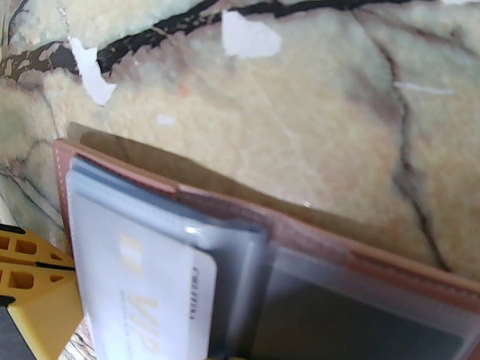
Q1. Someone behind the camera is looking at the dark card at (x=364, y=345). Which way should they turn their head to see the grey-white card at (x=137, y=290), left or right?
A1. left

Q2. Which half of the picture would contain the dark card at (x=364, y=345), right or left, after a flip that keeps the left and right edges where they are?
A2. right

